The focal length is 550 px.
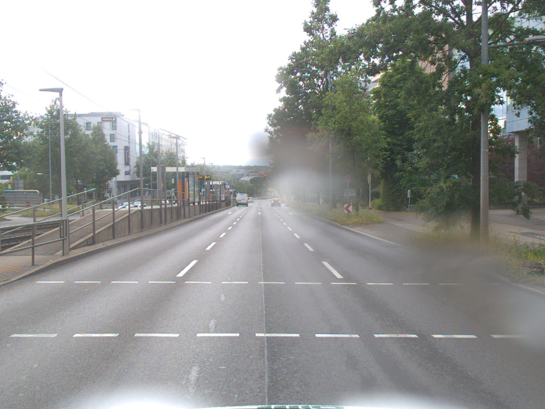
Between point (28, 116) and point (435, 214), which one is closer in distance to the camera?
point (435, 214)

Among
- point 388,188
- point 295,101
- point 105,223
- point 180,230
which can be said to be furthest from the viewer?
point 388,188

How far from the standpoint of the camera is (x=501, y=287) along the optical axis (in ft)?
32.7

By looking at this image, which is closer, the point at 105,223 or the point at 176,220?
the point at 105,223

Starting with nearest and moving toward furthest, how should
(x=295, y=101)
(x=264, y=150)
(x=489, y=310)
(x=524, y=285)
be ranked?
(x=489, y=310), (x=524, y=285), (x=295, y=101), (x=264, y=150)

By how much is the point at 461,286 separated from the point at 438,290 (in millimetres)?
781

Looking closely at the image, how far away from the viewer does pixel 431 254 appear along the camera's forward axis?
1593 centimetres

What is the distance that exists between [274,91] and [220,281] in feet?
124

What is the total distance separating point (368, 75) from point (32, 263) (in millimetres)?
10278

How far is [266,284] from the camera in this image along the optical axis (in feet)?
33.6

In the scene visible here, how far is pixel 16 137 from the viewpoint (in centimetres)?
5294

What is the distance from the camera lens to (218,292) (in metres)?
9.33

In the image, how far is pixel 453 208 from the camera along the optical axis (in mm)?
16255

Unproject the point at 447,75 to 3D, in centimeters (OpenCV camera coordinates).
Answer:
(559, -392, 1753)

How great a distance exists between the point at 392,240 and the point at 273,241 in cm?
476

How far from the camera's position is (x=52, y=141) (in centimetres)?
7027

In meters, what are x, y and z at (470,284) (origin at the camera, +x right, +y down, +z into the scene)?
(3.77, 1.45, 10.47)

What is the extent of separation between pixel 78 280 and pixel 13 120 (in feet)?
154

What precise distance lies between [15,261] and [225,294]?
6623 millimetres

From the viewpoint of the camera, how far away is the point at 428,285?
1036cm

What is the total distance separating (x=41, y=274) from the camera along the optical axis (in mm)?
11464

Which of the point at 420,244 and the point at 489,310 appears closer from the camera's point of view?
the point at 489,310

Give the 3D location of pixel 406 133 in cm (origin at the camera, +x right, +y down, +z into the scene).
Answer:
(1161, -586, 4768)
